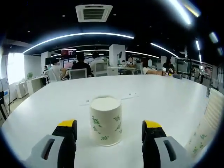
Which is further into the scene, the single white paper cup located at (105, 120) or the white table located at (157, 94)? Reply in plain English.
It would be the white table.
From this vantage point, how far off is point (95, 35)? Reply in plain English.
Around 135.1 in.
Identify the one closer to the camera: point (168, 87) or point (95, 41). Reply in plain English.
Point (168, 87) is closer to the camera.
